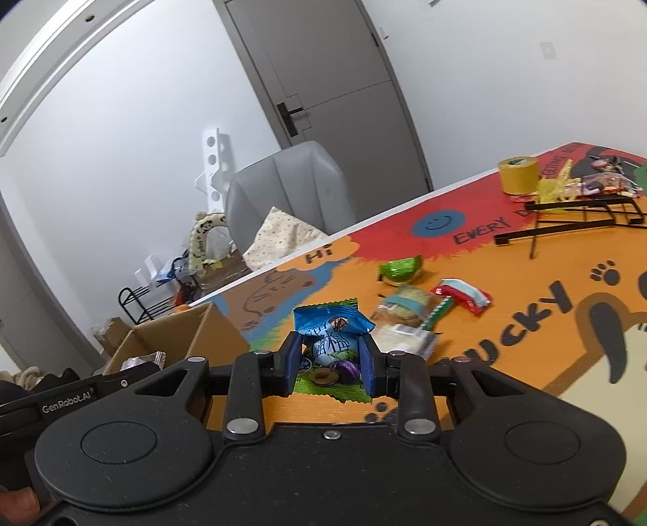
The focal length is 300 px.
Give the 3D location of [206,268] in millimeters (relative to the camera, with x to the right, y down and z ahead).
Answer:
(-771, 8, 1750)

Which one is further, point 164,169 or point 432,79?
point 164,169

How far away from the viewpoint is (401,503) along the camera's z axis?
3.7 cm

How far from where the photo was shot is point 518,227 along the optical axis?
381 millimetres

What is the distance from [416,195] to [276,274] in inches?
69.58

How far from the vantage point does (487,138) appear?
1097mm

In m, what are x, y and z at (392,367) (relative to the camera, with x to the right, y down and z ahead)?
(0.020, 0.034, 0.098)

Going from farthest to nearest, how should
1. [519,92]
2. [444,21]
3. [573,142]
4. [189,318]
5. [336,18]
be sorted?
[336,18] → [444,21] → [519,92] → [573,142] → [189,318]

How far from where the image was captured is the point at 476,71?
90.3 cm

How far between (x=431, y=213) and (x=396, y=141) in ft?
5.23

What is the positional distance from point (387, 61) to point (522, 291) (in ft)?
6.35

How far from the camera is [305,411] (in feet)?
0.90

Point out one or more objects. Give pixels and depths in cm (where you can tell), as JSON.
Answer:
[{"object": "blue snack pouch", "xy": [331, 330], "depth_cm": 13.7}, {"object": "black wire rack", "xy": [586, 220]}, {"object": "green wrapper", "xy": [400, 269], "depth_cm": 36.9}, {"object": "clear biscuit pack", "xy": [408, 308]}, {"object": "yellow tape roll", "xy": [518, 177], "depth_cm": 43.4}]

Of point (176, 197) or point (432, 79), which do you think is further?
point (176, 197)

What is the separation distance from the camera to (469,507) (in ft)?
0.11

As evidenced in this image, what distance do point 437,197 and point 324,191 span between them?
1.796ft

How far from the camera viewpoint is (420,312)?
302mm

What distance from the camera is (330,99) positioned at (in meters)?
1.73
